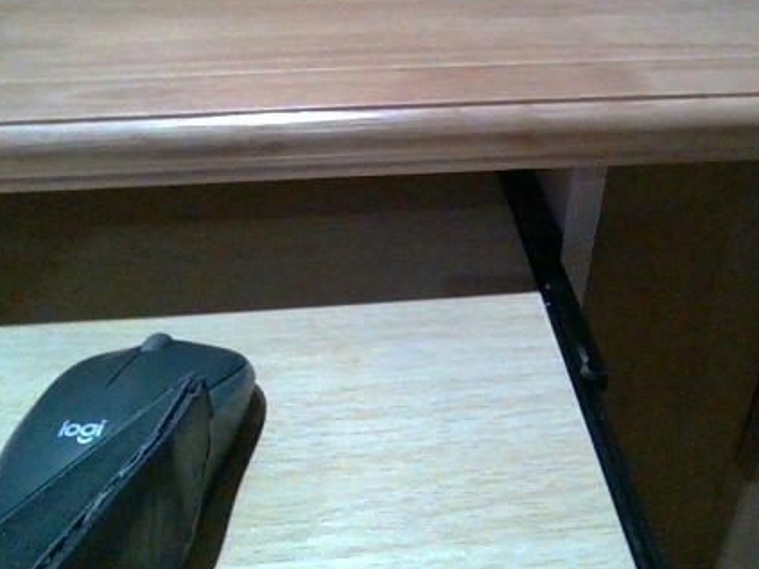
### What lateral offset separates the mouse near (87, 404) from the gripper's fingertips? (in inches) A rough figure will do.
Should be 4 in to the left.

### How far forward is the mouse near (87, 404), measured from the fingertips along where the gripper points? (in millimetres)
It's 62 mm.

